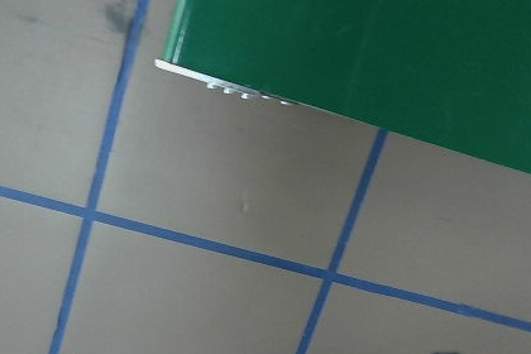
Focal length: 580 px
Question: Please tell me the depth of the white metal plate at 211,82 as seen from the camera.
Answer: Estimated at 45.4 centimetres.

